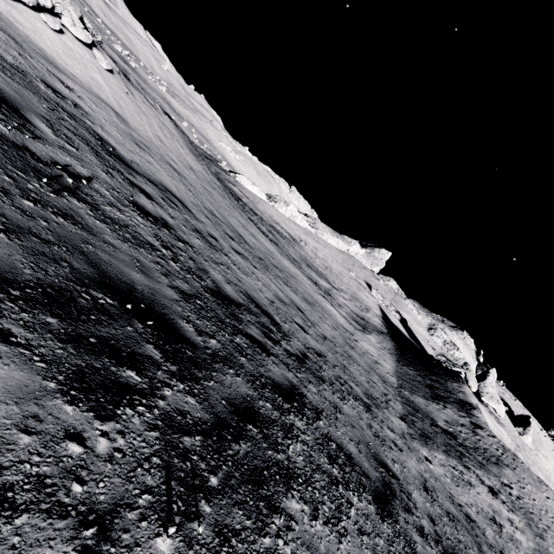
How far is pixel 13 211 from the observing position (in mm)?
2422

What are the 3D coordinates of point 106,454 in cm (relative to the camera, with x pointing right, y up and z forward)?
(-92, -95, 149)

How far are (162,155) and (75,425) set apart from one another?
10487 mm

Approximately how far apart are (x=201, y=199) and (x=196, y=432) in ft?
30.9

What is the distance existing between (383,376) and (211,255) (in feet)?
39.5

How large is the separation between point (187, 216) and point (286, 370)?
4759 mm

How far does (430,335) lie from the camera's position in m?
42.6

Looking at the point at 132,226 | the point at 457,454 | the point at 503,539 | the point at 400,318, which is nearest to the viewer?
the point at 132,226

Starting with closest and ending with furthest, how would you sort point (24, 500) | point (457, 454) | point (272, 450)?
1. point (24, 500)
2. point (272, 450)
3. point (457, 454)

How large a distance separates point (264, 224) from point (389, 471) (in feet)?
61.8

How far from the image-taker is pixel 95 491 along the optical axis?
1324 millimetres

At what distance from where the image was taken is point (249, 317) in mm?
5684

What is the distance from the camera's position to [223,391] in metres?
2.85

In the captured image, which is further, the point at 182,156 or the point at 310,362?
the point at 182,156

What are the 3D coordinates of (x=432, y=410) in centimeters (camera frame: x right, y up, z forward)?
(844, -726, 1505)

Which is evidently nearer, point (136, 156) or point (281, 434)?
point (281, 434)

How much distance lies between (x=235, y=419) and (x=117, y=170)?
17.8 feet

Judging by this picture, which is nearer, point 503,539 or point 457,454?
point 503,539

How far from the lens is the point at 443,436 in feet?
42.4

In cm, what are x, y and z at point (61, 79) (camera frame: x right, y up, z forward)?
(-552, 505, 707)

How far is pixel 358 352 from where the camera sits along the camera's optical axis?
547 inches

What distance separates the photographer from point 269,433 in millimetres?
2932

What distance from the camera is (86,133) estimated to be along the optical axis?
19.1 ft
